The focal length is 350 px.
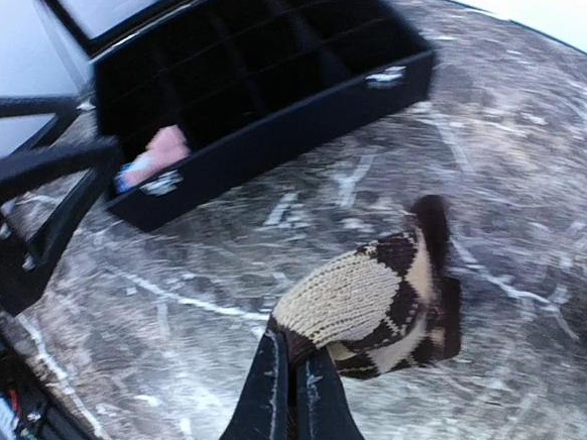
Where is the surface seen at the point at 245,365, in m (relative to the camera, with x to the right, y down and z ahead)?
(-0.043, 0.132, 0.293)

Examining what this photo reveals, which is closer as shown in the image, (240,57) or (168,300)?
(168,300)

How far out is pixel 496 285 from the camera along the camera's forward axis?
275 mm

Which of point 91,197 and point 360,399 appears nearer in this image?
point 91,197

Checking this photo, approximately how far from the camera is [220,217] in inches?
13.67

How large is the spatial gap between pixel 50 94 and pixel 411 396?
0.663m

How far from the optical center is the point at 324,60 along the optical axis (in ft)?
1.092

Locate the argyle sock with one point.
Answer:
(363, 303)

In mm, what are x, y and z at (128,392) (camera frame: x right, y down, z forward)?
(-172, 179, 301)

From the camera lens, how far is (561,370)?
23.4 centimetres

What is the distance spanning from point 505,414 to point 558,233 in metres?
0.181

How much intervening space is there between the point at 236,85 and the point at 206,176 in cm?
10.3

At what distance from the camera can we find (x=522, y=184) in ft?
0.984

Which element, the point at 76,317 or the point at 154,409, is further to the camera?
the point at 76,317

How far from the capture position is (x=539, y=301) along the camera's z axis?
26.1 centimetres

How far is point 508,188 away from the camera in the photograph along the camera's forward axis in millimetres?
302

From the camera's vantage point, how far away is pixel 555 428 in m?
0.217

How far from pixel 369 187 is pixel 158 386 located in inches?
11.32
